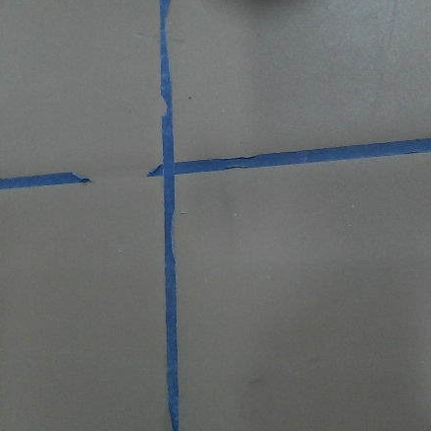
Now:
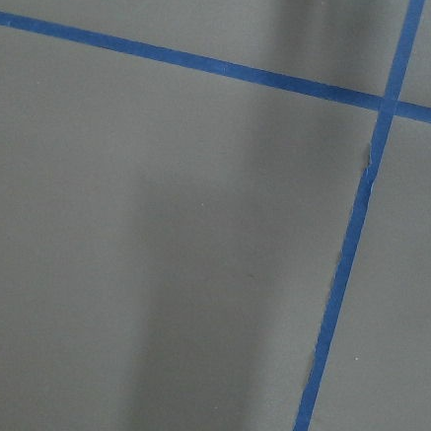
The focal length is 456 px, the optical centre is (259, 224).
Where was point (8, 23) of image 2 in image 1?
[301, 159]
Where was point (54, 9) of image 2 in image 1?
[345, 133]
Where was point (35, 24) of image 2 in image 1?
[330, 152]
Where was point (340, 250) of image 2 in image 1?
out of view
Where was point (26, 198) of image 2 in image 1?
[370, 322]
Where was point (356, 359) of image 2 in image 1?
out of view
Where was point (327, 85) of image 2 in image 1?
out of view
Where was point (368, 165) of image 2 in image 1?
out of view
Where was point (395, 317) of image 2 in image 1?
out of view
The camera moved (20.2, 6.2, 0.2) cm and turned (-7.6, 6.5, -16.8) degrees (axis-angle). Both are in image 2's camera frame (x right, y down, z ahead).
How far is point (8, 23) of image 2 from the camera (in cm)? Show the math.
Match in image 1: (301, 159)
Lens distortion: small
With the camera's turn undone = (301, 159) rotated by (7.6, -6.5, 16.8) degrees = (277, 105)
Parallax in x = 277 − 8 = 269 px
Pixels from centre = 277 − 259 = 18 px
Depth = (focal length × move right − pixels from centre × move ahead) / parallax = (456 × 20.2 − 18 × 0.2) / 269 = (9211.2 − 3.6) / 269 = 9207.6 / 269 = 34.2 cm
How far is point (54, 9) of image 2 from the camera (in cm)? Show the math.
Match in image 1: (345, 133)
Lens distortion: small
With the camera's turn undone = (345, 133) rotated by (7.6, -6.5, 16.8) degrees = (327, 93)
Parallax in x = 327 − 54 = 273 px
Pixels from centre = 327 − 259 = 68 px
Depth = (focal length × move right − pixels from centre × move ahead) / parallax = (456 × 20.2 − 68 × 0.2) / 273 = (9211.2 − 13.6) / 273 = 9197.6 / 273 = 33.7 cm
